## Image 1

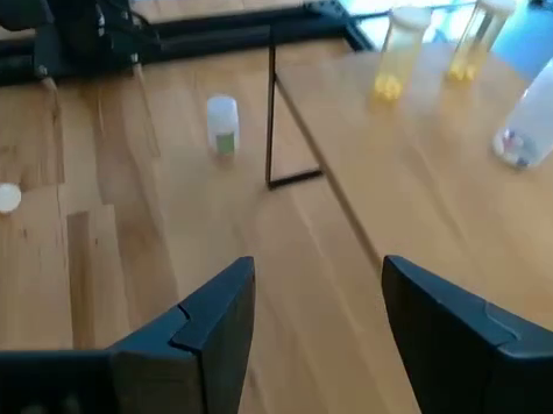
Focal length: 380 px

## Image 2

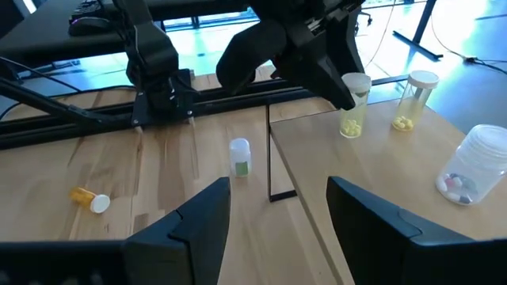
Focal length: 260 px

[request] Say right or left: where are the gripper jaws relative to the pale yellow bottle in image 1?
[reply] left
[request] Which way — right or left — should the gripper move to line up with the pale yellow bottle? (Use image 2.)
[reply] right
